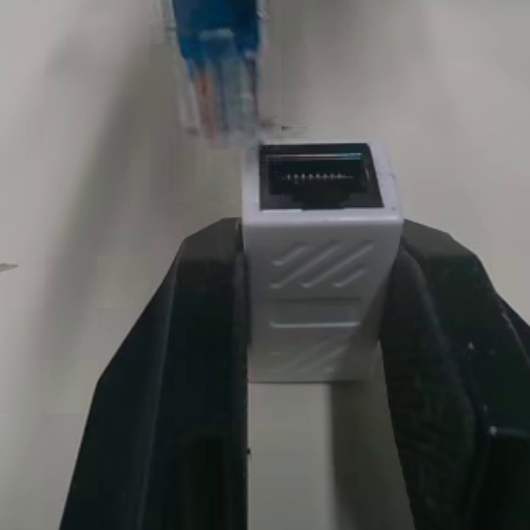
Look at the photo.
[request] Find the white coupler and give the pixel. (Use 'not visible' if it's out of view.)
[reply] column 320, row 216
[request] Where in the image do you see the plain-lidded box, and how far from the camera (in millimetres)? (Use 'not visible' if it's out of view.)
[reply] not visible
